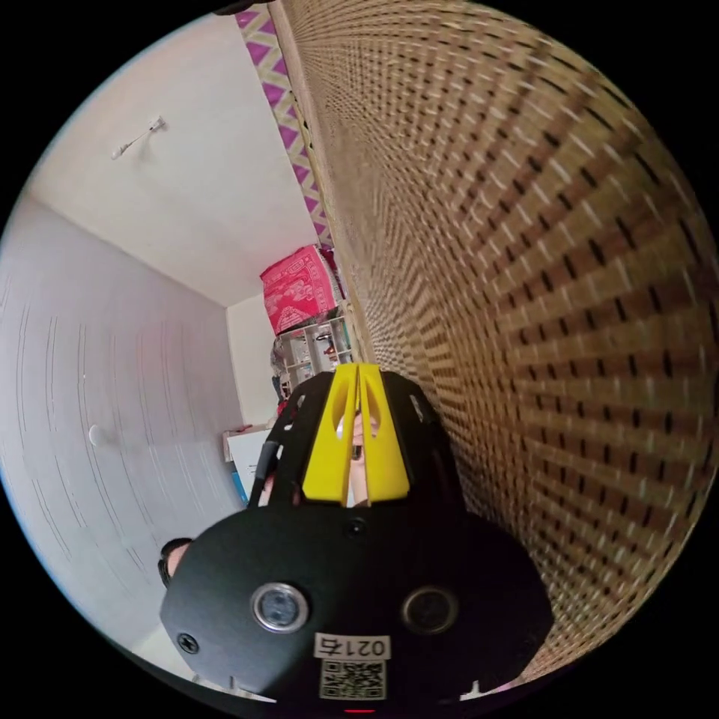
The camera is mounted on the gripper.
[request] Compare pixel column 267, row 254 with pixel column 232, row 401: which one is closer to the camera?
[reply] pixel column 267, row 254
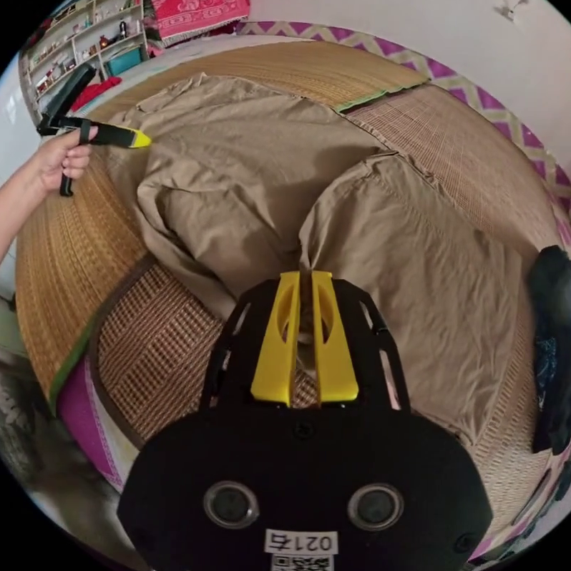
[request] Compare pixel column 439, row 198 with pixel column 161, row 335: which one is closer to the camera?
[reply] pixel column 161, row 335
